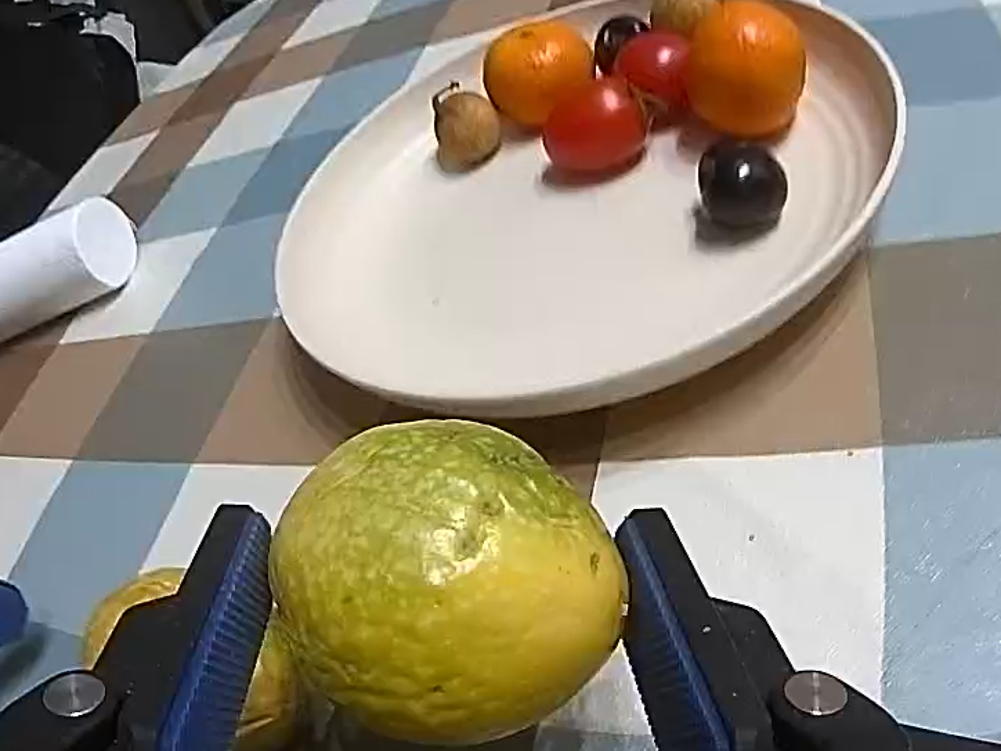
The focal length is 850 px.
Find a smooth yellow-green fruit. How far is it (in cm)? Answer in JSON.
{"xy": [443, 581], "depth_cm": 10.5}
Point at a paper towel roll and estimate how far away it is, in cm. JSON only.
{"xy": [73, 257], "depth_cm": 36.5}
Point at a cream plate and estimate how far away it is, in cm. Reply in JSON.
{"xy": [497, 288], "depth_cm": 26.6}
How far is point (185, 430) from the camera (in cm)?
28.6
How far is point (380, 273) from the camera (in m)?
0.29
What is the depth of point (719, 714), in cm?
7.7
